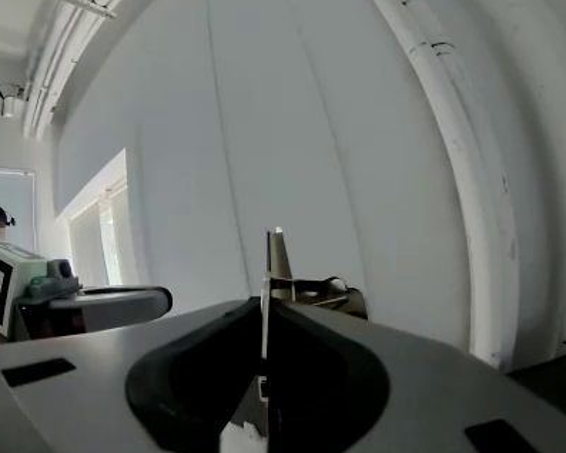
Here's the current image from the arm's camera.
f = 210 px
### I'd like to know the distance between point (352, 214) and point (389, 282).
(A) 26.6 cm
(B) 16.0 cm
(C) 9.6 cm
(B)

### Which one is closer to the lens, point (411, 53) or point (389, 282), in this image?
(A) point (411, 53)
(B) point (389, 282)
(A)

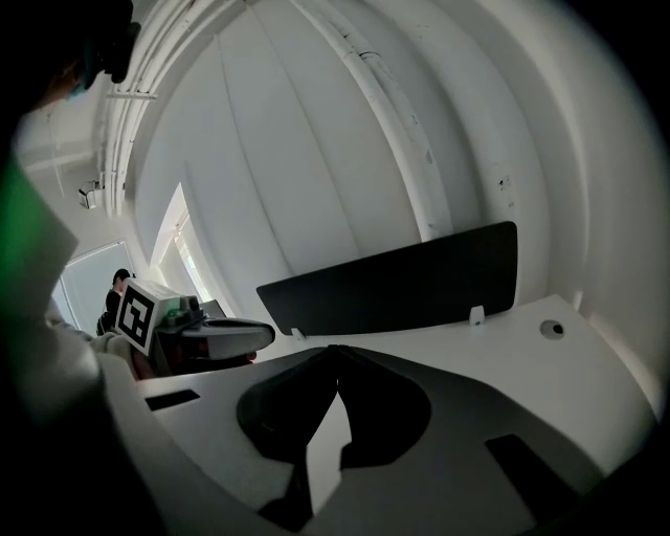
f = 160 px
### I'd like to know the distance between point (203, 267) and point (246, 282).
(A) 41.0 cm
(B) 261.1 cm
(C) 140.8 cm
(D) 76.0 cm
(D)

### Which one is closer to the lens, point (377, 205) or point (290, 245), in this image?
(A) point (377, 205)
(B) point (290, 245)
(A)

